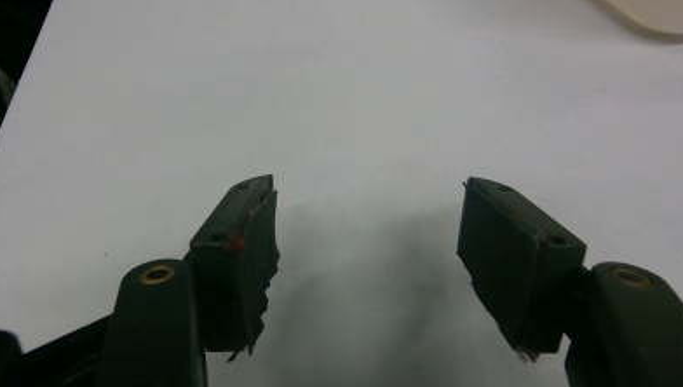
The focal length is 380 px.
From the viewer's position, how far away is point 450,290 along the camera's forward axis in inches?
4.57

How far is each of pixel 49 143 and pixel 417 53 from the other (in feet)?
0.57

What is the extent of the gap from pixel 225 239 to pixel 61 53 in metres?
0.21

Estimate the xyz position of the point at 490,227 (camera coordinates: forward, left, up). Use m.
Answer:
(0.085, -0.033, -0.008)

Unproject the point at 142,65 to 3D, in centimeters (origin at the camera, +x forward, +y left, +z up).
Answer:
(19.2, 10.3, 6.6)

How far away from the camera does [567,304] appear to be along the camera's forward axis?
0.232 feet

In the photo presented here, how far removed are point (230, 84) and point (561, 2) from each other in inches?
6.84

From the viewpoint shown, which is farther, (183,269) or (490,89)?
(490,89)

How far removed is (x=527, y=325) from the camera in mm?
73

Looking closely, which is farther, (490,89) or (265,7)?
(265,7)

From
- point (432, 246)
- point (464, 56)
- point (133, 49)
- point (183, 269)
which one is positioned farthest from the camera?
point (133, 49)

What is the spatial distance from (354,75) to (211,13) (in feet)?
0.34

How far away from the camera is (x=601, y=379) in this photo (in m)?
0.06

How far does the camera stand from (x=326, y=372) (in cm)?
10.6

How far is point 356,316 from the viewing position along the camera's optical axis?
0.373 feet

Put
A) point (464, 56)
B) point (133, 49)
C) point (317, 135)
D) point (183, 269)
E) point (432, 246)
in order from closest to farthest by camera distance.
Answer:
point (183, 269)
point (432, 246)
point (317, 135)
point (464, 56)
point (133, 49)

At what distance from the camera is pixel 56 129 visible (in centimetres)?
17.0

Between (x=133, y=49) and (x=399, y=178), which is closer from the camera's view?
(x=399, y=178)

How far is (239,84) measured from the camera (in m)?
0.18

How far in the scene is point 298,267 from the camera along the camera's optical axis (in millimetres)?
124

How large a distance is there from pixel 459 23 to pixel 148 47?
0.16 meters

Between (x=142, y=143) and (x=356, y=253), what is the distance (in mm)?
105

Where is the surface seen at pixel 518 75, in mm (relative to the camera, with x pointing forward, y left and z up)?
(166, -77, 51)
